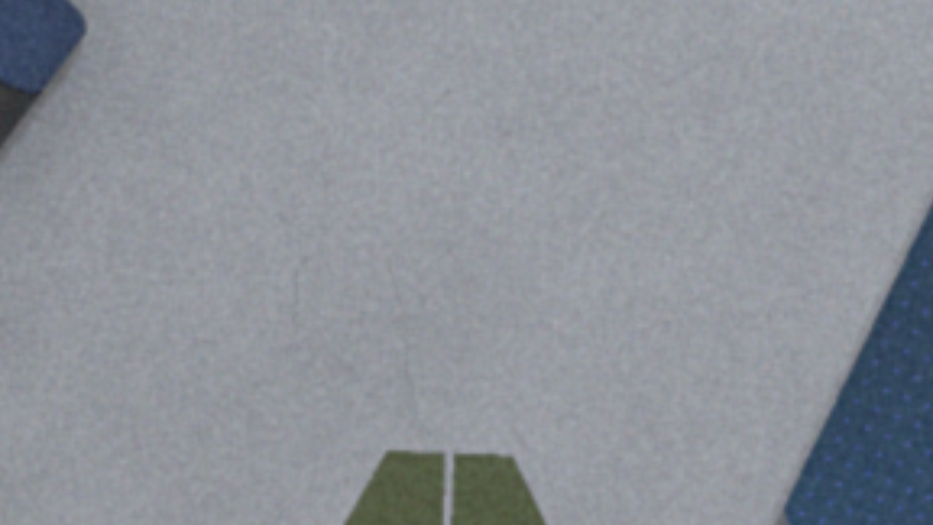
[request] Would the spot at column 199, row 442 remain out ahead of the end effector after it moves 0.043 metres forward?
[reply] yes
[request] Estimate how far the spot at column 199, row 442 sits to the left or right of the gripper tips. I need it in m. Roughly is fine. Digits only. Positive means right.
[reply] -0.05
